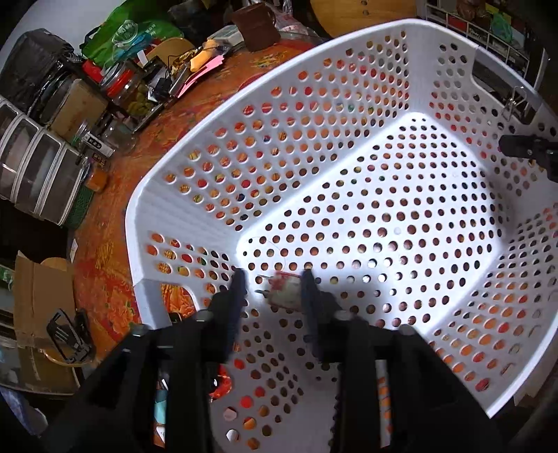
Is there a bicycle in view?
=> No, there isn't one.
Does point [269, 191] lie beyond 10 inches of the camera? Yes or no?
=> no
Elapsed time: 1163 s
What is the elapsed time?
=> The elapsed time is 1163 s.
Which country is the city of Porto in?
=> Porto is in Portugal.
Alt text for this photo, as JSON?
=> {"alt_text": "A dark gripper reaching into a white perforated basket with a small object inside, on an orange patterned surface"}
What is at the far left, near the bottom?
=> It is an open cardboard box.
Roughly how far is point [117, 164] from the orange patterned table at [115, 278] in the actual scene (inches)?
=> 13.1 inches
